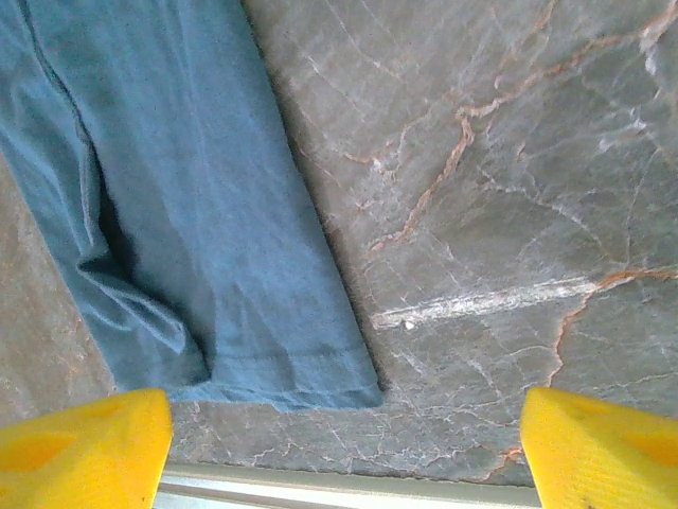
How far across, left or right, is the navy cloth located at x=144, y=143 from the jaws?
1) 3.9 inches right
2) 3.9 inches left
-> 2) 3.9 inches left
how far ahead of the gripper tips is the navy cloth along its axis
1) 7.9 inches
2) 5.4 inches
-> 2) 5.4 inches
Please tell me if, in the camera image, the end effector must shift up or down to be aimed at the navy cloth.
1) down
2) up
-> 2) up
